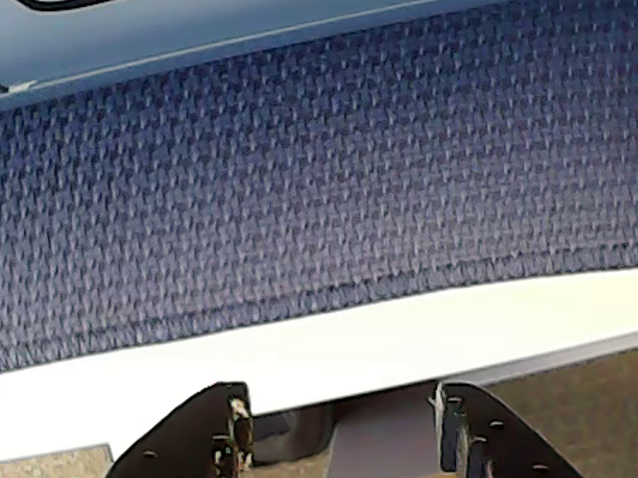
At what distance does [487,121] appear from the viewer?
34.3 cm

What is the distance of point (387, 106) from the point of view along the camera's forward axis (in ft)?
1.134

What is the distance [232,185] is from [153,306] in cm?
5.7

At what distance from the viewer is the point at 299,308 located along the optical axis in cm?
35.8

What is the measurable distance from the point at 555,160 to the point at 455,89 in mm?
46

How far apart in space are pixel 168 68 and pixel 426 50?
9.7 centimetres

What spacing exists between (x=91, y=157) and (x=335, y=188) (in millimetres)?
95

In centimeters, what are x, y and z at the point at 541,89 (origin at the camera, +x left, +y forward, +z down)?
(-8.3, 34.0, -5.6)

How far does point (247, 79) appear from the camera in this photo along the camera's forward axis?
349 millimetres

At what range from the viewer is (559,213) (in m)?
0.343

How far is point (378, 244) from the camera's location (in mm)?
352

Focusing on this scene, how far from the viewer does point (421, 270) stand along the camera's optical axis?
1.153 ft

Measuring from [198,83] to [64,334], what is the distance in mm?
113

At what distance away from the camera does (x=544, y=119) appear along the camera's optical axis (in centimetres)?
34.0

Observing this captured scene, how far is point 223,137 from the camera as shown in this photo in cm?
35.2

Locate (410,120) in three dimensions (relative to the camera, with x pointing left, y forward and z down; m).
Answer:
(-0.034, 0.346, -0.044)

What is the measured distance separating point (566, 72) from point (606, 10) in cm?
2.7

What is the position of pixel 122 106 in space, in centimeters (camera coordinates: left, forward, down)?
(7.5, 35.3, -5.1)
